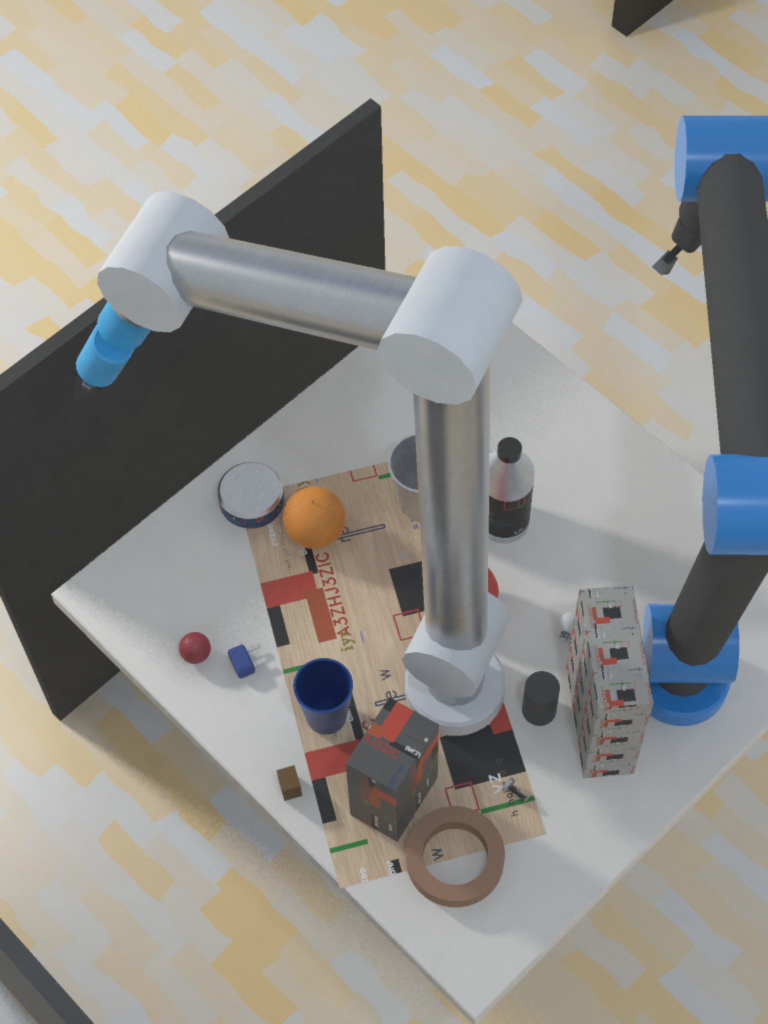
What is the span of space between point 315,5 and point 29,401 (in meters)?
1.701

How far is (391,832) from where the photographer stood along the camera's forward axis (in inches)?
83.31

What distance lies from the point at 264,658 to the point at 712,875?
913 millimetres

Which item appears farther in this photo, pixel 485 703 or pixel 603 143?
pixel 603 143

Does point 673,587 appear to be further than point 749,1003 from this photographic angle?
No

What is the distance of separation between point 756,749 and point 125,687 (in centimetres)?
101.4

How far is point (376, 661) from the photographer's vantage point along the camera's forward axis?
2250mm

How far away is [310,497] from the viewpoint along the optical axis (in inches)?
89.90

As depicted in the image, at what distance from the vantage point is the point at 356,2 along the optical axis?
144.75 inches

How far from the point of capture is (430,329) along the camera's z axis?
59.62 inches

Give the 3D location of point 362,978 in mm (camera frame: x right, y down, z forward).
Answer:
(-32, 694, 2696)

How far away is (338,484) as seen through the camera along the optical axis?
2377 mm

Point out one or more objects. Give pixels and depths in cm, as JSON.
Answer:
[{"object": "cylinder", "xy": [540, 698], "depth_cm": 214.8}, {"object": "plug", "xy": [244, 660], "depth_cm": 223.0}]

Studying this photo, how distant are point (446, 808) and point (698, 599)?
0.434 m

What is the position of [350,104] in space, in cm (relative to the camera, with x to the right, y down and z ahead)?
(-6.5, -79.6, 354.2)

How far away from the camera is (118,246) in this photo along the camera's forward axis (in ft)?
5.732

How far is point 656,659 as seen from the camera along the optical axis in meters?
2.092

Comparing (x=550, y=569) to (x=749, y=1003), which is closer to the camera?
(x=550, y=569)
